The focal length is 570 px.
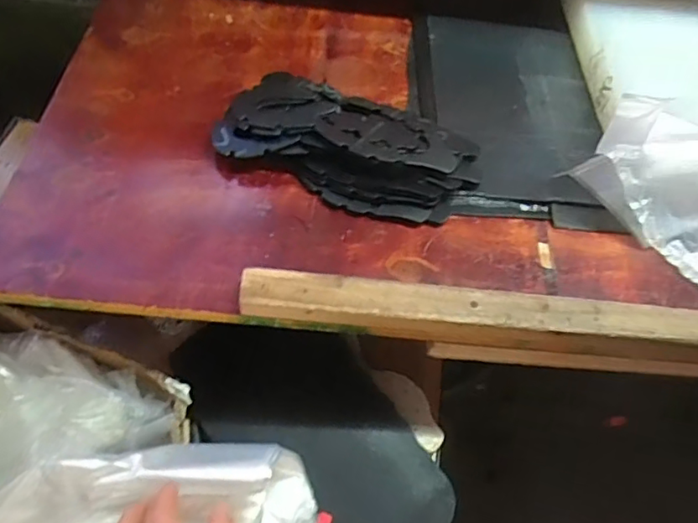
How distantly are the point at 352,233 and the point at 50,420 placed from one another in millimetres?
297

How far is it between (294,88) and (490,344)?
0.318m

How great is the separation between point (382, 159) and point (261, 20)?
30.4cm

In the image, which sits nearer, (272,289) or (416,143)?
(272,289)

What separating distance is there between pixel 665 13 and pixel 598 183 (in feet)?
1.026

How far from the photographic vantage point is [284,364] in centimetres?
58.7

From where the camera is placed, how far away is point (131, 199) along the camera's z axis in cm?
52.5

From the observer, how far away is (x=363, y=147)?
0.527 metres

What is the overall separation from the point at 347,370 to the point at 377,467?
0.337ft

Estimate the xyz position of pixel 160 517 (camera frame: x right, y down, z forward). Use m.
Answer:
(-0.123, 0.167, 0.371)

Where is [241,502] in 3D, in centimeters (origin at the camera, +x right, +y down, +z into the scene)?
(-8.7, 19.4, 45.8)

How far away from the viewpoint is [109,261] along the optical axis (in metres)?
0.479

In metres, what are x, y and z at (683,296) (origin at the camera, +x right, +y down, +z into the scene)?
(0.301, 0.031, 0.512)

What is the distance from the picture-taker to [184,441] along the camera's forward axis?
0.495m

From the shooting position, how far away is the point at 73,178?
532 mm

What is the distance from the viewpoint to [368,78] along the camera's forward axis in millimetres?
657

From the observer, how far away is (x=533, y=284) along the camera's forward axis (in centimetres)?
51.3

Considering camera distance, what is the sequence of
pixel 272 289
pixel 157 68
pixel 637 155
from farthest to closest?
1. pixel 157 68
2. pixel 637 155
3. pixel 272 289

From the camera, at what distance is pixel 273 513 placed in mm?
494

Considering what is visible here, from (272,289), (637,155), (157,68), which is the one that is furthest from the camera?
(157,68)

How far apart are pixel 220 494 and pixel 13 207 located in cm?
30.8

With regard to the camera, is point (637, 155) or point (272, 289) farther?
point (637, 155)

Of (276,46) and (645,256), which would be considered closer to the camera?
(645,256)
